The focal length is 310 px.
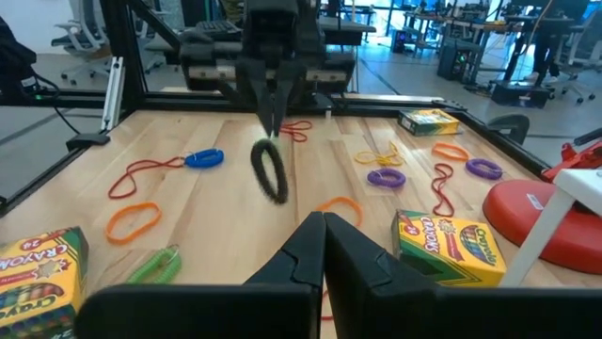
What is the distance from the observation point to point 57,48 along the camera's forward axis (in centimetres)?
381.0

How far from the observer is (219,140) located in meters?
0.538

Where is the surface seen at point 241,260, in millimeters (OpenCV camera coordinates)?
(-57, 88, 303)

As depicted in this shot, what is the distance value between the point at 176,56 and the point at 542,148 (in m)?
2.938

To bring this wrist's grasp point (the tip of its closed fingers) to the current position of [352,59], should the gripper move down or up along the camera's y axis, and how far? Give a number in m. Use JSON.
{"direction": "up", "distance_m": 0.137}

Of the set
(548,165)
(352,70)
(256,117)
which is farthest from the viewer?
(256,117)

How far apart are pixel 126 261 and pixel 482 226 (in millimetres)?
366

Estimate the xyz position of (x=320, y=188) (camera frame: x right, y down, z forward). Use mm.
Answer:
(29, 24, 422)

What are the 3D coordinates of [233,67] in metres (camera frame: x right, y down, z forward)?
(-0.069, -0.109, 0.322)

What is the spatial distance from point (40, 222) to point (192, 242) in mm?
176

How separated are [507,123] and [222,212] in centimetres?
57.9

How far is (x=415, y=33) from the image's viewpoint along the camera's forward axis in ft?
15.873

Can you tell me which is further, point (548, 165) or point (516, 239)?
point (548, 165)

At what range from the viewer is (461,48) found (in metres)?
4.111

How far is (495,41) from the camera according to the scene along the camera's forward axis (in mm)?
4193

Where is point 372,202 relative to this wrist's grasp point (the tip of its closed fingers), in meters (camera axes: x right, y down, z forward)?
(0.085, 0.023, 0.290)

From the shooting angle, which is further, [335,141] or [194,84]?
[335,141]

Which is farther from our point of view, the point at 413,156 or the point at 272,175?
the point at 413,156

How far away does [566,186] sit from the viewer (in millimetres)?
204

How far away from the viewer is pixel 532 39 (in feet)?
12.052

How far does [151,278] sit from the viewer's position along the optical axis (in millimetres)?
278

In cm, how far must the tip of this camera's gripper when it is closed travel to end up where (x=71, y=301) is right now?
23.0

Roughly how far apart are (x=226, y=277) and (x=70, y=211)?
0.218 meters

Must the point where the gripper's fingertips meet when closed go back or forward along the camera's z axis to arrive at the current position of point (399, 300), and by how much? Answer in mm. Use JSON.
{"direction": "back", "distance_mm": 62}

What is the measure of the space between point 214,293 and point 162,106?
0.702 meters

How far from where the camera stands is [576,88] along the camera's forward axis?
3.859m

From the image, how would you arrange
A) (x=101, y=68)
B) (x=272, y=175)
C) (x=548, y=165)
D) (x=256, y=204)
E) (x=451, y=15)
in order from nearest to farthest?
1. (x=256, y=204)
2. (x=272, y=175)
3. (x=548, y=165)
4. (x=101, y=68)
5. (x=451, y=15)
